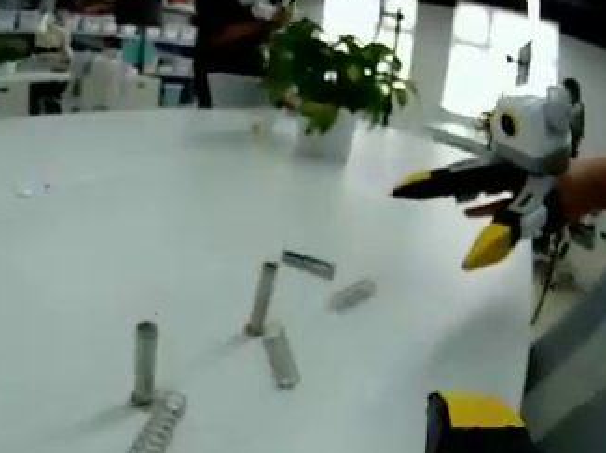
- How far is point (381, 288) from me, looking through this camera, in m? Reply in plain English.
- It's about 0.403 metres away.
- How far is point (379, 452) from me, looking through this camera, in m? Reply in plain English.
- It's about 0.210 metres away.
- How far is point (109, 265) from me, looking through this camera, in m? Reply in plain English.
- It's about 0.327 metres away.
